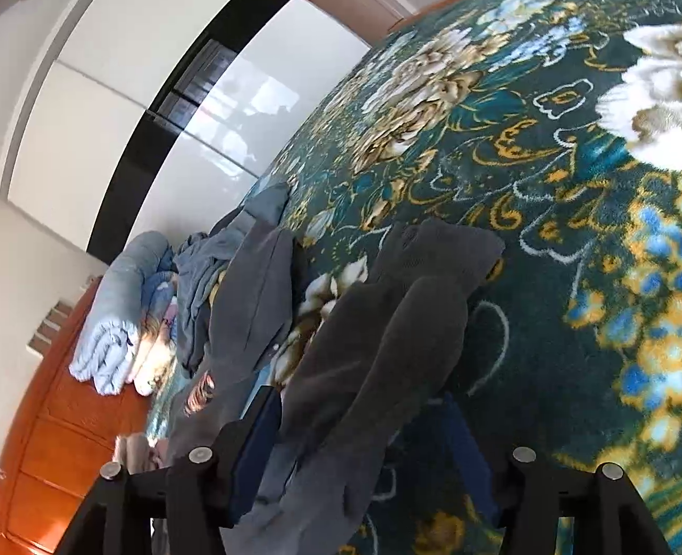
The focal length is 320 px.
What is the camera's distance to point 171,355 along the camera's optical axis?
3.756 feet

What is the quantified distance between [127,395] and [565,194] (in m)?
1.600

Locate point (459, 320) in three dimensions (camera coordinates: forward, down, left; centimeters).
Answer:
(13.7, 1.9, -5.3)

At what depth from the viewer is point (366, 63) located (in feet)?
3.436

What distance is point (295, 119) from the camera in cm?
168.2

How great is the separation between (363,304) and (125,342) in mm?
1210

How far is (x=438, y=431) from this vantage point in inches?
5.56

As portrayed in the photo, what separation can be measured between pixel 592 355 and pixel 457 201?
0.145 meters

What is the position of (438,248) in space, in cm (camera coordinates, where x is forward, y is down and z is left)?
(18.0, -1.7, -5.6)

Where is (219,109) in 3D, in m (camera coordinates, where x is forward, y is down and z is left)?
(1.568, -0.964, 0.697)

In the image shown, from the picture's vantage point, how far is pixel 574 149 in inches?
5.74

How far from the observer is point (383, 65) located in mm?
750

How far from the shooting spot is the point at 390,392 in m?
0.128

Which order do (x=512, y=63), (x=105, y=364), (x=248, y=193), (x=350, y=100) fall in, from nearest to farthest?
(x=512, y=63)
(x=350, y=100)
(x=105, y=364)
(x=248, y=193)

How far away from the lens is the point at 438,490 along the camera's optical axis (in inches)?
4.82

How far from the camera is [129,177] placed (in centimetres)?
162.0

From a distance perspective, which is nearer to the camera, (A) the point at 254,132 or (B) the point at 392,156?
(B) the point at 392,156

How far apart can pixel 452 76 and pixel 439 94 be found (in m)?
0.045

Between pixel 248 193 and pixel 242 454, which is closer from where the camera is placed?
pixel 242 454

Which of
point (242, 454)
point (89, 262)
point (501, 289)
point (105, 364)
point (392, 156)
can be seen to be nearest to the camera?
point (242, 454)

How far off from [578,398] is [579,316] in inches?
1.43

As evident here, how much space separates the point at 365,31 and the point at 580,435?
2.470m

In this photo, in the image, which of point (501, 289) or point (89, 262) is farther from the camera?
point (89, 262)
